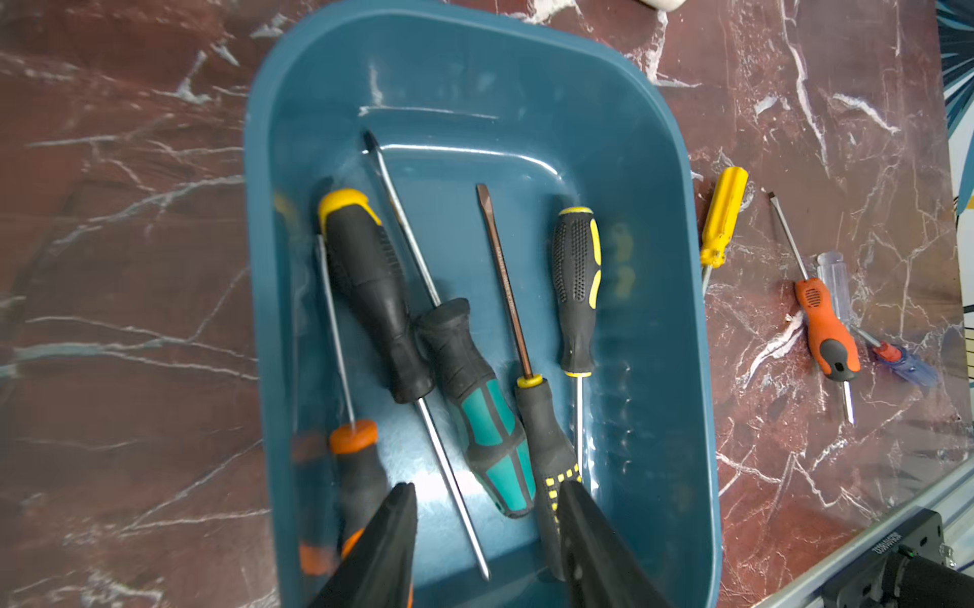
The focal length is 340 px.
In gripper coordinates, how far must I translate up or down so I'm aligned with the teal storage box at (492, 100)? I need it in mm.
Shift 95 mm up.
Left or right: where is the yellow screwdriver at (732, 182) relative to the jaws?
Right.
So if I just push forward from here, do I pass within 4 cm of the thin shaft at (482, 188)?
no
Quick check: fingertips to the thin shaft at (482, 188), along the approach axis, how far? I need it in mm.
120 mm forward.
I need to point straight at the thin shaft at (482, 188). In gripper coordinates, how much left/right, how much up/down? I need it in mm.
Move the gripper 2 mm left and 58 mm up.
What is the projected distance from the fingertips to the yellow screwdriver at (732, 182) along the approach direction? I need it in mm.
Close to 184 mm.
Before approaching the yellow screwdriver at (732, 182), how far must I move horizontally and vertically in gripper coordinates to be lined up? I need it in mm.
Move 171 mm right and 51 mm up.
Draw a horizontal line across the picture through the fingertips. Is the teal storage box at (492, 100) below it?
No.
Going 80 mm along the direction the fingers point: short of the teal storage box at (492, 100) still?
yes
